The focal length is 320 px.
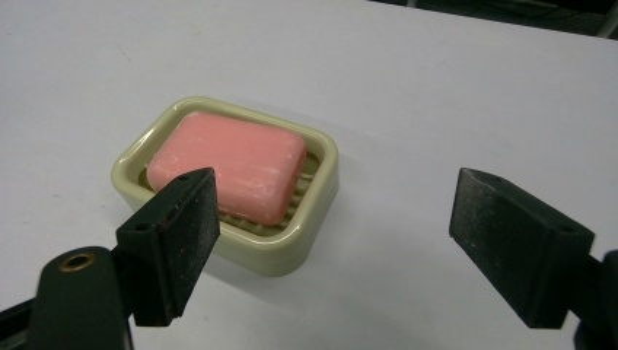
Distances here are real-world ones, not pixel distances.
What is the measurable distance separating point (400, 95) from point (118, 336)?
0.831ft

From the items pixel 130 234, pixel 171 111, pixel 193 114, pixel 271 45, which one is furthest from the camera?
pixel 271 45

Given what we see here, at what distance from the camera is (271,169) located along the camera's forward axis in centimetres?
16.4

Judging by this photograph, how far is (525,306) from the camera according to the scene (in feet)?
0.23

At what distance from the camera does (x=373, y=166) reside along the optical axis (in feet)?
0.72

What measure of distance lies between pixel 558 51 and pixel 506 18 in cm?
142.7

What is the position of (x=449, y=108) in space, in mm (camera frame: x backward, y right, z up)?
(-249, 111, 52)

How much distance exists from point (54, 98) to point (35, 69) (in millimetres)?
59

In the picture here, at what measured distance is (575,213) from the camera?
0.19m

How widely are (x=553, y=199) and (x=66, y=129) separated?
35.7cm

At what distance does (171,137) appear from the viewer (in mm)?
180

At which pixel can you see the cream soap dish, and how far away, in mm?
(321, 165), 182 mm

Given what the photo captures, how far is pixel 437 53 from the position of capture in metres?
0.29

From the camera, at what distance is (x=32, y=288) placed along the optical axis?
178 mm

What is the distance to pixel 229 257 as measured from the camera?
0.18 metres

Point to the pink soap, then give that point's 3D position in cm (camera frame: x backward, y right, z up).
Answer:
(233,165), at (-16.6, -3.9, 0.5)

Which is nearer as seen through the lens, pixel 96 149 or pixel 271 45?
pixel 96 149

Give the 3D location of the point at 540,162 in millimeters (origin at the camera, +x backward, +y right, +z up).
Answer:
(-215, 158, 8)

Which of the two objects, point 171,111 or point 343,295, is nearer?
point 343,295
